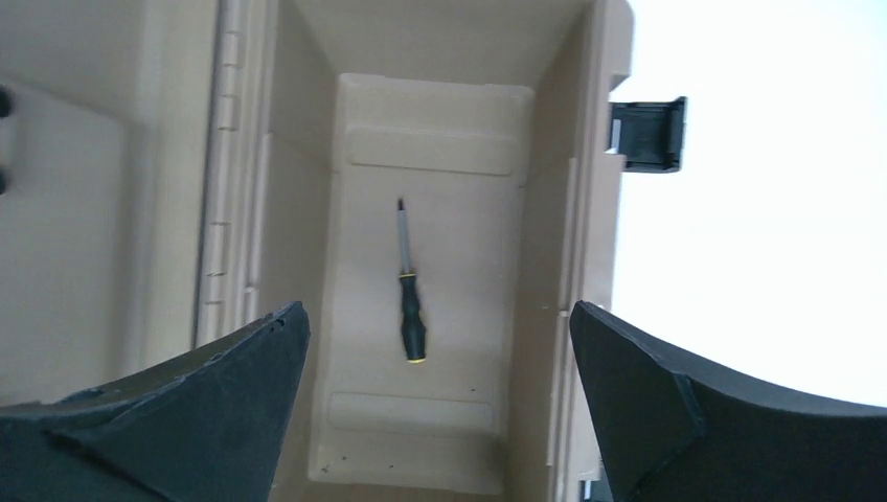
Is the screwdriver located at (411,307) left or right of the gripper, and by how much? In cm, please.

3.0 centimetres left

Would the screwdriver located at (411,307) remain out ahead of the end effector after it moves 33 centimetres forward? Write 1 for yes and 0 for no.

0

